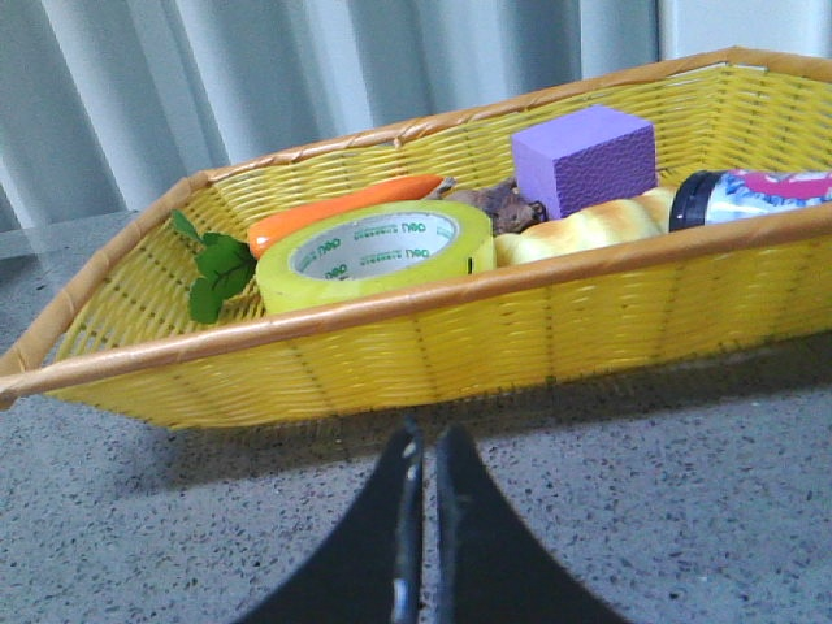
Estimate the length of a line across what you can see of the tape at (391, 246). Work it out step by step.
Real size ~ 10.9 cm
Edges: (256, 275), (490, 225)
Size in the image = sqrt((490 - 256)**2 + (275 - 225)**2) = 239 px
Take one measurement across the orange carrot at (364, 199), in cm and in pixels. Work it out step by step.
Real size ~ 13.4 cm
Edges: (249, 242), (433, 174)
Size in the image = sqrt((433 - 249)**2 + (242 - 174)**2) = 196 px
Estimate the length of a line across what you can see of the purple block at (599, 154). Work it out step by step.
Real size ~ 8.4 cm
Edges: (516, 179), (654, 139)
Size in the image = sqrt((654 - 516)**2 + (179 - 139)**2) = 144 px
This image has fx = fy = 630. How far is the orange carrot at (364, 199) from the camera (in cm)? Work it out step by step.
Depth = focal length * real size / size in the image = 630 * 13.4 / 196 = 43.1 cm
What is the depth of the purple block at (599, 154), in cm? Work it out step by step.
Depth = focal length * real size / size in the image = 630 * 8.4 / 144 = 36.8 cm
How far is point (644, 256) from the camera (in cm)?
20.0
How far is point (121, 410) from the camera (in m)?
0.257
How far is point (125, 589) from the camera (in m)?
0.214
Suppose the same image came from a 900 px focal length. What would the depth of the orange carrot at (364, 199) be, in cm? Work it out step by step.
Depth = focal length * real size / size in the image = 900 * 13.4 / 196 = 61.5 cm
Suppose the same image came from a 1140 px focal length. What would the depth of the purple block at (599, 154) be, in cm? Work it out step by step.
Depth = focal length * real size / size in the image = 1140 * 8.4 / 144 = 66.5 cm
